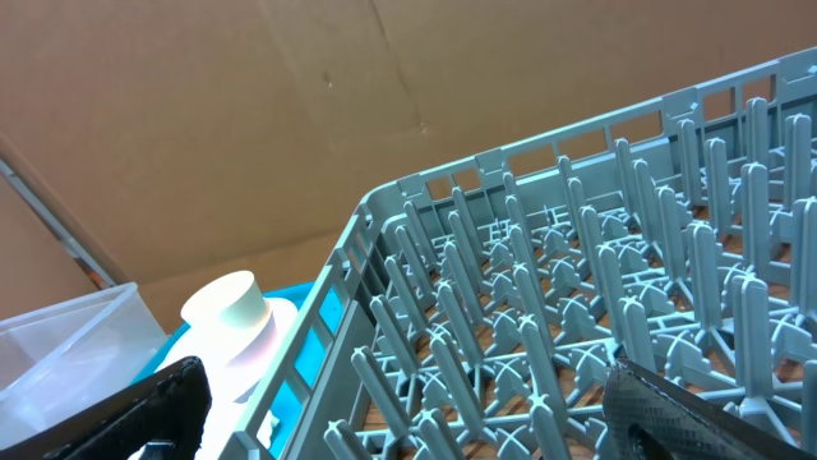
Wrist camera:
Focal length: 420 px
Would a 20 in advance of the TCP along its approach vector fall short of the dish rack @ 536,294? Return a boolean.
false
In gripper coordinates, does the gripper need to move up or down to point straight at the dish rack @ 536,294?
Move the gripper down.
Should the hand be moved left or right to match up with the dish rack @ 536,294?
My answer: right.
